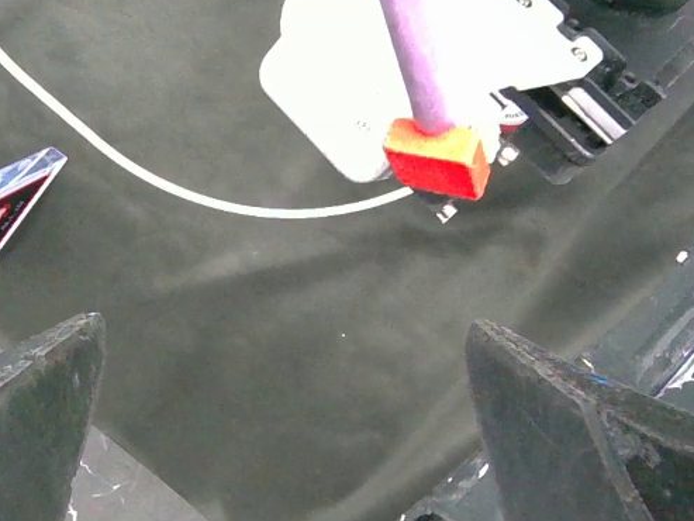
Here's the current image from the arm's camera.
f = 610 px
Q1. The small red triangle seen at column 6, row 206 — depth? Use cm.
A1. Close to 26.0 cm.

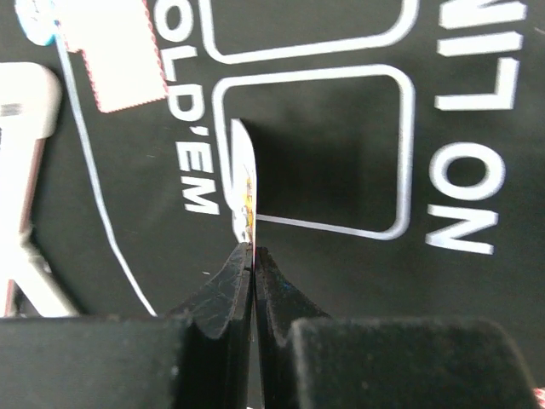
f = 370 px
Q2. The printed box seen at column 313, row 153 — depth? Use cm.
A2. Close to 16.6 cm.

